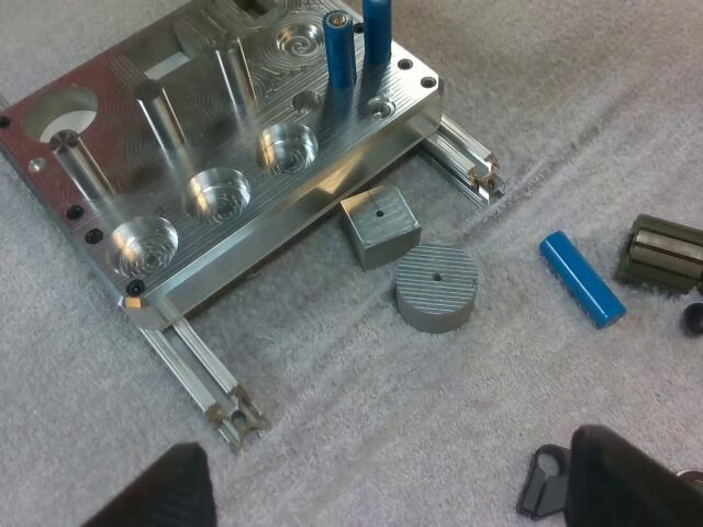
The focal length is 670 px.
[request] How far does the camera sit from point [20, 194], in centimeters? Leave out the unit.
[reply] 47.7
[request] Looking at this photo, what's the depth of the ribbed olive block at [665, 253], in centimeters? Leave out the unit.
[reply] 39.7
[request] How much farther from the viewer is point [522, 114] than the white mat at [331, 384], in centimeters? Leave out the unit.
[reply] 9.2
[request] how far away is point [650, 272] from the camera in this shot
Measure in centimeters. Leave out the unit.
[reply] 40.0
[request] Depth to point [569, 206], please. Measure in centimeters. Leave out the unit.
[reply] 45.1
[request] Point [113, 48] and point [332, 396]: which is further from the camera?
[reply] point [113, 48]
